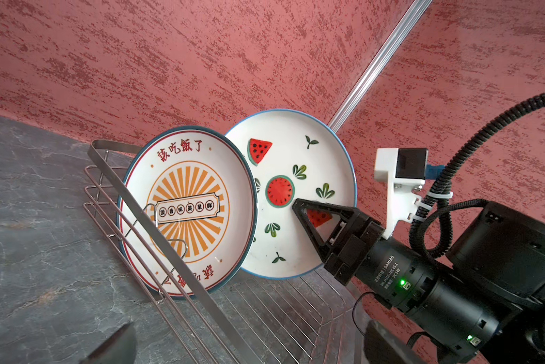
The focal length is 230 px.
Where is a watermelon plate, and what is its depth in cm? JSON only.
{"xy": [279, 159], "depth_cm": 31.0}
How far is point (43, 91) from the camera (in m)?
0.425
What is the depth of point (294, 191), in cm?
30.3
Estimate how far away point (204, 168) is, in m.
0.303
